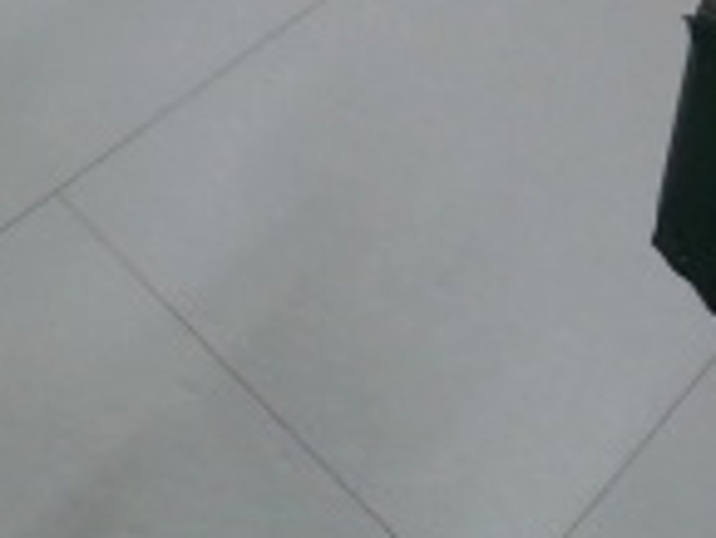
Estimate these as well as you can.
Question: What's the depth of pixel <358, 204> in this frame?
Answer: Around 18.4 cm.

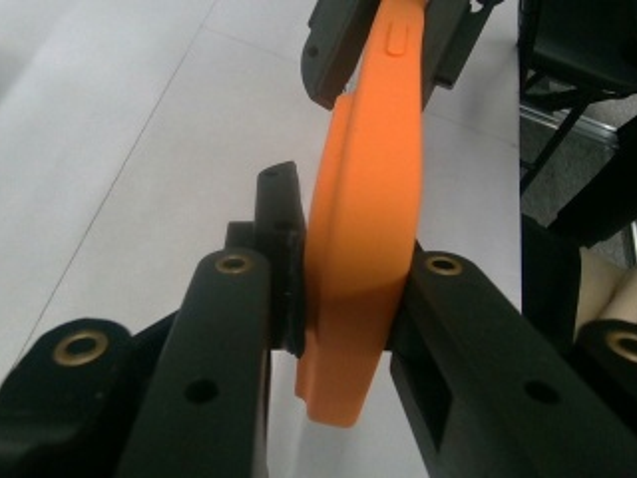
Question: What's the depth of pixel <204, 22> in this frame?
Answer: Around 24.5 cm.

